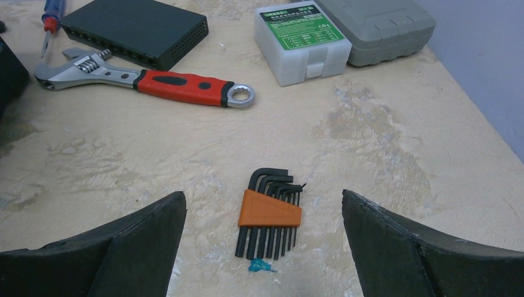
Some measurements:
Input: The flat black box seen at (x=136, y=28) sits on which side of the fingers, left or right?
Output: left
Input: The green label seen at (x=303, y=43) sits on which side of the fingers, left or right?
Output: right
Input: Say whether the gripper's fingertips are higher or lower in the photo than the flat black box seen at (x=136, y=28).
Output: lower
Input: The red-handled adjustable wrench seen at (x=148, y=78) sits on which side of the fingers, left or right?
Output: left
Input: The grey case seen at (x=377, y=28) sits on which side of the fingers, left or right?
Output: right
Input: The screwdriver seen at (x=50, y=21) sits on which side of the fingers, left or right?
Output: left
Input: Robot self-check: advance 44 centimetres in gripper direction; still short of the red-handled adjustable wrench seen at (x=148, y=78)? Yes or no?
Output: no
